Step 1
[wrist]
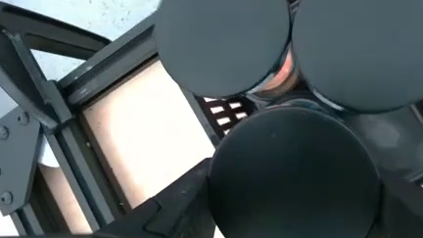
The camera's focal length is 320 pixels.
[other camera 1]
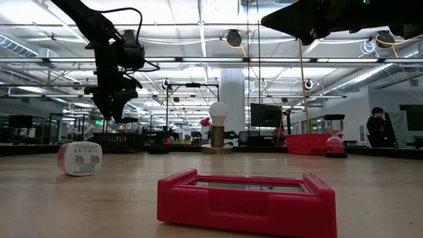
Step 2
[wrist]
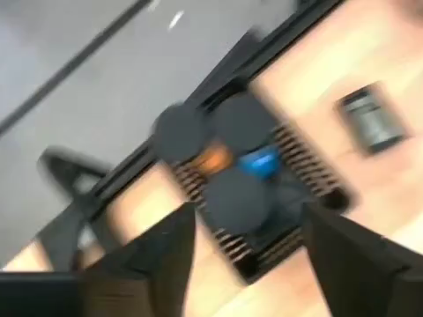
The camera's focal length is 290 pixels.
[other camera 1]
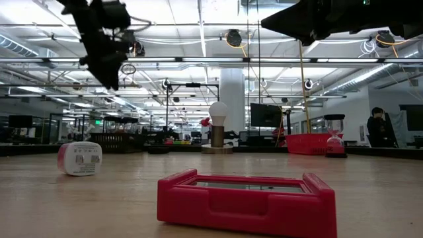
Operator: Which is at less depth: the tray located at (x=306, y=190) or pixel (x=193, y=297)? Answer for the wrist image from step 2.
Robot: the tray located at (x=306, y=190)
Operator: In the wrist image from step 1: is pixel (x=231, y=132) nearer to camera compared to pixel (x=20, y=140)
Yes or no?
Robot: yes
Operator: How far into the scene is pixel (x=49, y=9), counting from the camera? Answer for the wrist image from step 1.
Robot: roughly 126.5 centimetres
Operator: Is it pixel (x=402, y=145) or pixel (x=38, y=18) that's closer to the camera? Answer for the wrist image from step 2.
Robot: pixel (x=402, y=145)
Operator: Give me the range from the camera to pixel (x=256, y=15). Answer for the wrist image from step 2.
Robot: roughly 123.5 centimetres
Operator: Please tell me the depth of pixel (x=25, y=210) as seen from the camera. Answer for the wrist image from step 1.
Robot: roughly 23.4 centimetres
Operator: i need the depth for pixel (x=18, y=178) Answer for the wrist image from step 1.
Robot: roughly 23.2 centimetres
